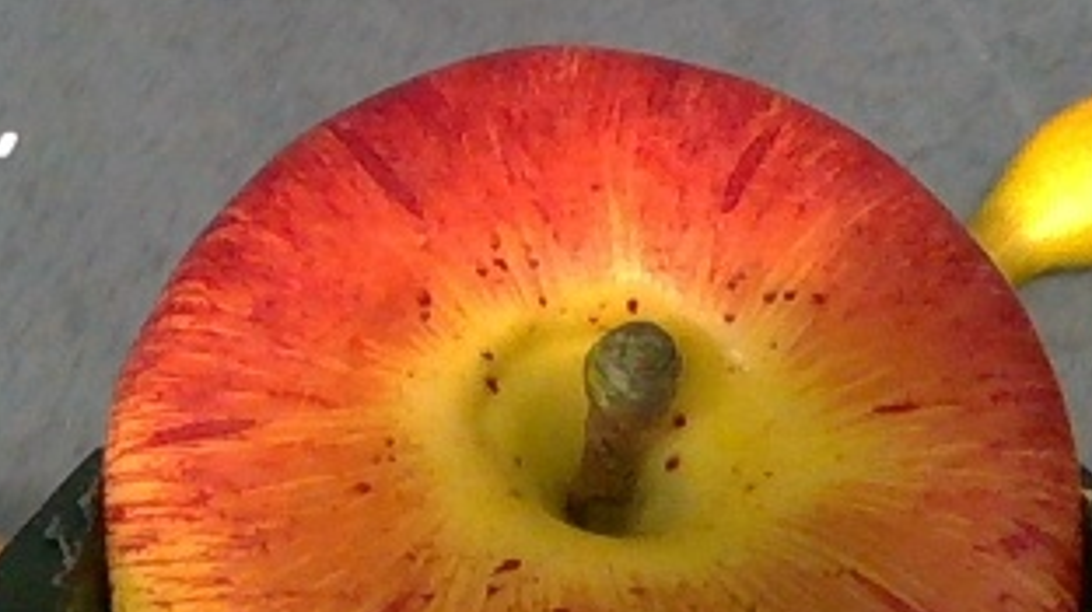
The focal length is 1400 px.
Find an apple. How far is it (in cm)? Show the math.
Pixel: (596, 477)
Endpoints: (106, 519), (1079, 519)
Apparent size = 1079 − 106 = 973 px
True size ≈ 5.7 cm
Depth = focal length × true size ÷ apparent size = 1400 × 5.7 ÷ 973 = 8.2 cm
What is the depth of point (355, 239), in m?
0.091
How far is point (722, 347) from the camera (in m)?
0.088
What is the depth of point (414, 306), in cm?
8.8
